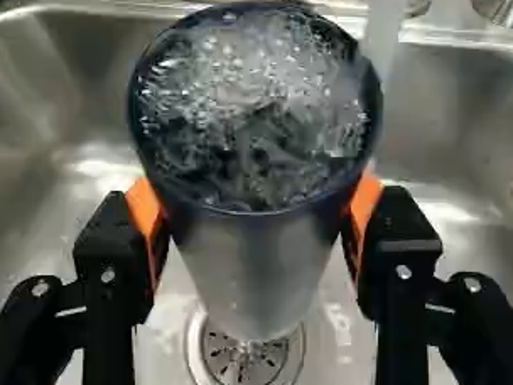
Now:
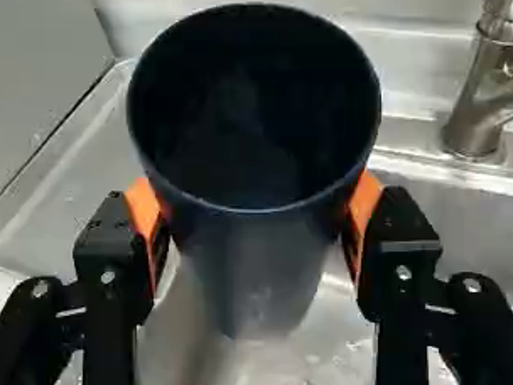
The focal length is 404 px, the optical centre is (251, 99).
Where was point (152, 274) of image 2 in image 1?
on the gripper
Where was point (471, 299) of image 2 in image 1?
on the gripper
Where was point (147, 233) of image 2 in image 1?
on the gripper
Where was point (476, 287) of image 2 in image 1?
on the gripper
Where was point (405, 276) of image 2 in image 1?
on the gripper
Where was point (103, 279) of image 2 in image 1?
on the gripper
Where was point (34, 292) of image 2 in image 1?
on the gripper
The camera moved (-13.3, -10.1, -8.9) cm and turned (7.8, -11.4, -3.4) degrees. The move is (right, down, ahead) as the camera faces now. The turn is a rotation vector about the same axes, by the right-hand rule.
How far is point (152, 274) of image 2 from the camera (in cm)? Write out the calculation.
Same point in image 1: it moves with the camera, so can't triangulate
Depth by eye ~ 14.2 cm
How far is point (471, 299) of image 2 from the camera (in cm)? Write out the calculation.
Same point in image 1: it moves with the camera, so can't triangulate
Depth by eye ~ 11.5 cm
